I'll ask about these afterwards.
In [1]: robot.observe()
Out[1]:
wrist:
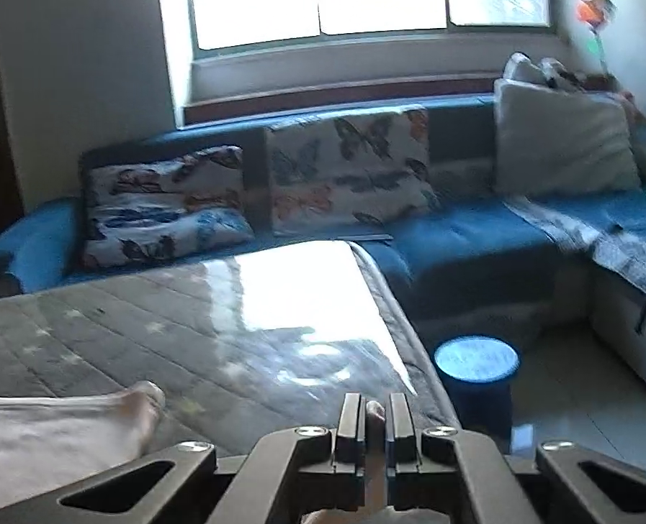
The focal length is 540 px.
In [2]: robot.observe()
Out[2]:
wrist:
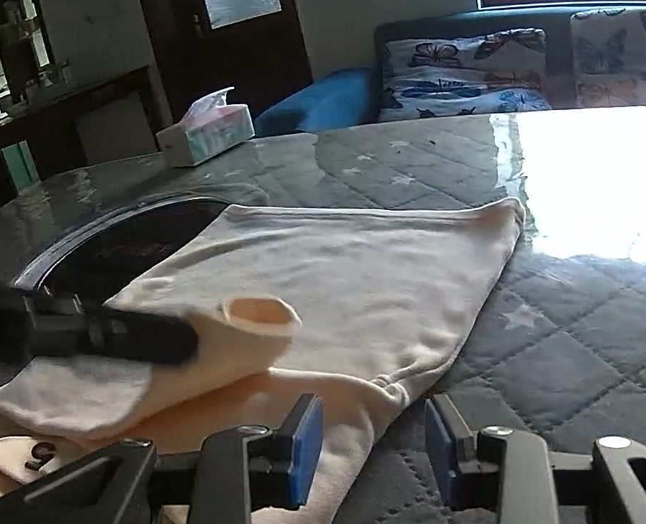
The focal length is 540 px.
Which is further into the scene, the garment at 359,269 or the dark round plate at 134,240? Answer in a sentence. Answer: Out of the garment at 359,269 and the dark round plate at 134,240, the one further from the camera is the dark round plate.
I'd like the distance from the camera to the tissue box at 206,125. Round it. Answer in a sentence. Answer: The range from the camera to the tissue box at 206,125 is 0.8 meters.
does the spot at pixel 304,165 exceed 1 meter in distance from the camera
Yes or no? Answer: no
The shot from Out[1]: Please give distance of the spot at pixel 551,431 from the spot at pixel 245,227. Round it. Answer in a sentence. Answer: Taking depth into account, the spot at pixel 551,431 and the spot at pixel 245,227 are 1.2 meters apart.
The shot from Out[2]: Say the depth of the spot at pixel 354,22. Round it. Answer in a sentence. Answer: The spot at pixel 354,22 is at a depth of 2.2 meters.
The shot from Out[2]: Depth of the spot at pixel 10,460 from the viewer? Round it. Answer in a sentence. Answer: Measured from the camera, the spot at pixel 10,460 is 0.2 meters away.
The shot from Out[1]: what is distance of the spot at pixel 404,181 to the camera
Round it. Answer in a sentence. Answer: Relative to the camera, the spot at pixel 404,181 sits at a depth of 2.0 meters.
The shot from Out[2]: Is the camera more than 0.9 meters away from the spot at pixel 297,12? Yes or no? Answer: yes
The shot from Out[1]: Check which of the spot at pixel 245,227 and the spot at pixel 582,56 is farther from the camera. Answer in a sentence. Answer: Of the spot at pixel 245,227 and the spot at pixel 582,56, the one sitting further away is the spot at pixel 582,56.
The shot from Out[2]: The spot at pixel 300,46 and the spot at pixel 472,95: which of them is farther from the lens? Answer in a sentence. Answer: Of the spot at pixel 300,46 and the spot at pixel 472,95, the one with the larger depth is the spot at pixel 300,46.
